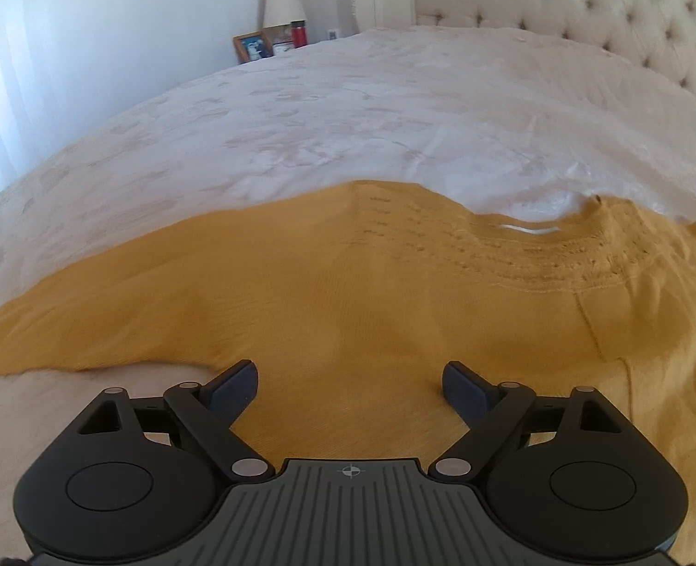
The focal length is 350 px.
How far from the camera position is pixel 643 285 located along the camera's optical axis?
0.587 feet

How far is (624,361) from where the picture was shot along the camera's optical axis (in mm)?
141

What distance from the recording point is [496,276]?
0.20 metres

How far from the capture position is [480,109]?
0.44 metres

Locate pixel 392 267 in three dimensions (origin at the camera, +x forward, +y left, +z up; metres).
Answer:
(0.208, -0.027, 0.009)

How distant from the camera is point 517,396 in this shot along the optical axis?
8.7 centimetres

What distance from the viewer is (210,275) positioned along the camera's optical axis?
0.703 feet

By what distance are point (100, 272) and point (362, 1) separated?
1.45m

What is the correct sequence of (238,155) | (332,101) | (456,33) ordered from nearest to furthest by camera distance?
(238,155), (332,101), (456,33)

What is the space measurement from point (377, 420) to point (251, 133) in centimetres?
37.1

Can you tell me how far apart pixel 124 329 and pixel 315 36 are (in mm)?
1658

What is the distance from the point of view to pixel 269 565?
0.04m

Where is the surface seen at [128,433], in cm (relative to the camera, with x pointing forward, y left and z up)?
(6.4, 5.2, -3.5)

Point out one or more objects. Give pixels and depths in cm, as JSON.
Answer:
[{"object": "bed", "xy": [354, 116], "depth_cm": 40.5}]

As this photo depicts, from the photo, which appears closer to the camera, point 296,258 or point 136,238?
point 296,258

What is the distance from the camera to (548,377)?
0.476 ft

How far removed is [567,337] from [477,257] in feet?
0.26

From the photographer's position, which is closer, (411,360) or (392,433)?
(392,433)
